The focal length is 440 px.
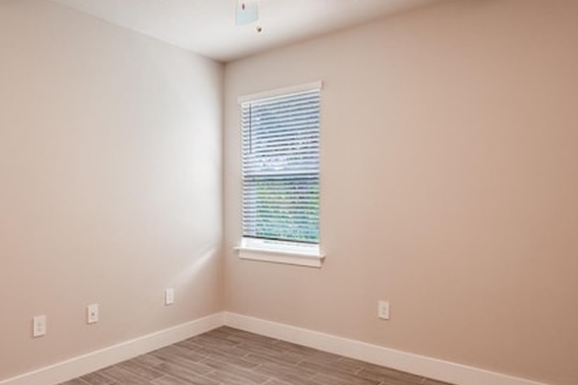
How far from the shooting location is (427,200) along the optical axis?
317 cm

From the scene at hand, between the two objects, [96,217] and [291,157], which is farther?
[291,157]

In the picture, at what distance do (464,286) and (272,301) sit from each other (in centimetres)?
158

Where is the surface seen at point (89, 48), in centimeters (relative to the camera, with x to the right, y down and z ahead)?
(-144, -103, 299)

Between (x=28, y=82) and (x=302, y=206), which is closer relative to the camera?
(x=28, y=82)

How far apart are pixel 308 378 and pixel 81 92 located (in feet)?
8.36

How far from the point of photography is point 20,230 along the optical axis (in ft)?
8.46

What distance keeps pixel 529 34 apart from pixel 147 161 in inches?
108

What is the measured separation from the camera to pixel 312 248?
12.2 ft

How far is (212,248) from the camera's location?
161 inches

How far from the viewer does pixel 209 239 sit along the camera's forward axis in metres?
4.05

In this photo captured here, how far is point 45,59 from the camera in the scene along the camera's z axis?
2.72 m

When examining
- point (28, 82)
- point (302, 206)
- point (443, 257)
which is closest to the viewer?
point (28, 82)

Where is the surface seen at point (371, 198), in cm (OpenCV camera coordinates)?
(61, 5, 340)

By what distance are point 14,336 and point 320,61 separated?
3.00 metres

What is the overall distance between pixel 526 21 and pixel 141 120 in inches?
106

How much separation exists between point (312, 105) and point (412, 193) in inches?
44.0

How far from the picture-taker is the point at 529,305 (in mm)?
2823

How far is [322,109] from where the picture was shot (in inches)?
143

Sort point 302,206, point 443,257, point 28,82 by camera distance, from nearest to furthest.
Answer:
point 28,82 → point 443,257 → point 302,206

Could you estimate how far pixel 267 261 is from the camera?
390 cm

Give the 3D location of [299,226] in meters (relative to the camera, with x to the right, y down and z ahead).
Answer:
(0.08, 0.29, 3.80)

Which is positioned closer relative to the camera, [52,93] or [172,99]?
[52,93]
